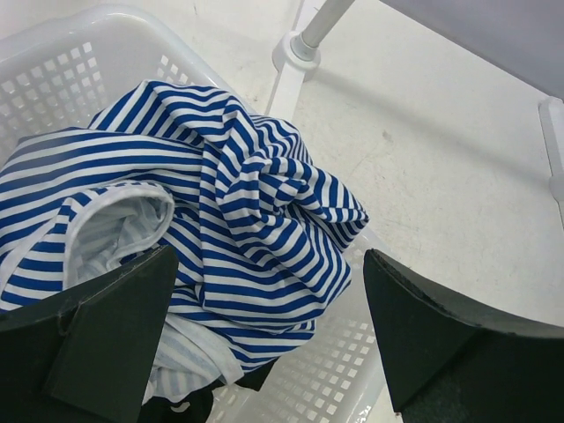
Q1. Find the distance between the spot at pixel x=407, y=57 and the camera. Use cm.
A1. 55.4 cm

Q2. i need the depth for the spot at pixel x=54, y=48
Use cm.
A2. 23.9 cm

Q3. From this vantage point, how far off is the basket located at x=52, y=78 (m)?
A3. 0.252 m

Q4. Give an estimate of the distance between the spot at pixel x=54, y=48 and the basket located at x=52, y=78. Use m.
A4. 0.023 m

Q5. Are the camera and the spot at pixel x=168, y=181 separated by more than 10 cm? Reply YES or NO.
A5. YES

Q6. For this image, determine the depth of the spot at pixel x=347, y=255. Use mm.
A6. 307 mm

